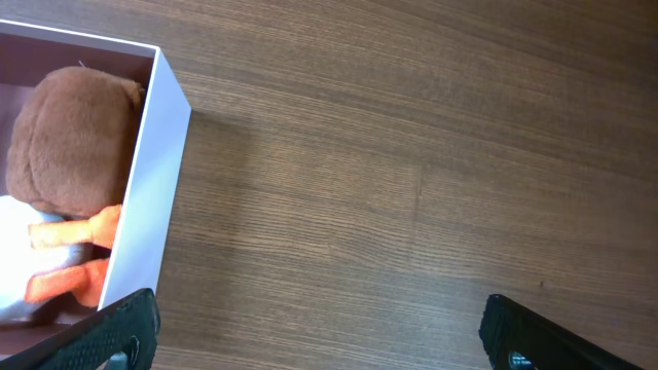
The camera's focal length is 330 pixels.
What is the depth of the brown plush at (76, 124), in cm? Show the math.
Real size ≈ 9.6 cm
Endpoints: (57, 213), (89, 68)
Apparent size = √((89 - 57)² + (213 - 68)²) = 148 px
Depth = focal length · real size / apparent size = 330 · 9.6 / 148 = 21.4 cm
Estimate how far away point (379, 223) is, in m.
0.307
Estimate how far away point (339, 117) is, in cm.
32.5
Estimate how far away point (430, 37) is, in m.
0.366
